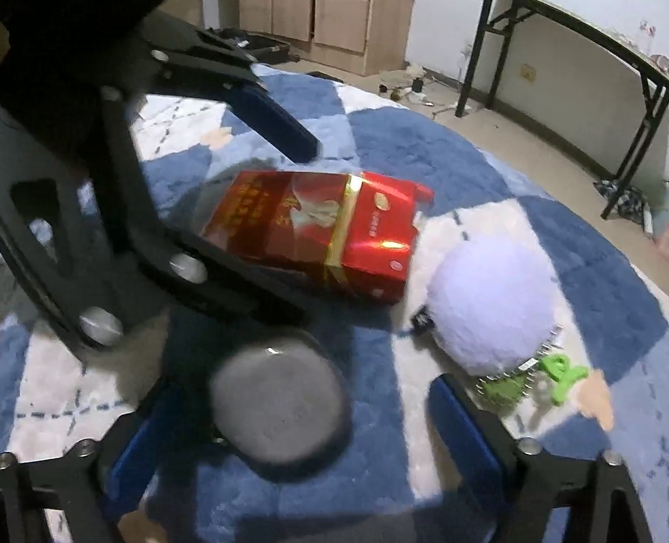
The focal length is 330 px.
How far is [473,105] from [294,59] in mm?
992

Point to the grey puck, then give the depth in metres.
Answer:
(281,398), 0.087 metres

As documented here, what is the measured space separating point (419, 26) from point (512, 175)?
1.835 metres

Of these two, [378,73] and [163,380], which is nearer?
[163,380]

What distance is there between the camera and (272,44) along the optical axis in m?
1.464

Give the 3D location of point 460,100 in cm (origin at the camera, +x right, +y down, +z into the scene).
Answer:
(56.5, -75.2, 125.4)

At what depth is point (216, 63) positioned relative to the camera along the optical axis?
0.389ft

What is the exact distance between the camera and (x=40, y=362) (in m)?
0.109

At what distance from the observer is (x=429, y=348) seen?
0.123m

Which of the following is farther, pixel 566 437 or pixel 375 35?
pixel 375 35

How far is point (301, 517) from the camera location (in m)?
0.084

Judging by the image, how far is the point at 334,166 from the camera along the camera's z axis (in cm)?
18.6

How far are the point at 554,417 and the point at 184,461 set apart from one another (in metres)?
0.139

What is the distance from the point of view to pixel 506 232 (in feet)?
0.511

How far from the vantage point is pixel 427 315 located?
0.123 metres

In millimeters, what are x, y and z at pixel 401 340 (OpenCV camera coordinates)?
(26, 26, 125)

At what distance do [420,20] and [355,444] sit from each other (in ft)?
6.587

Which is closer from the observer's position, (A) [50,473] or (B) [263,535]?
(A) [50,473]
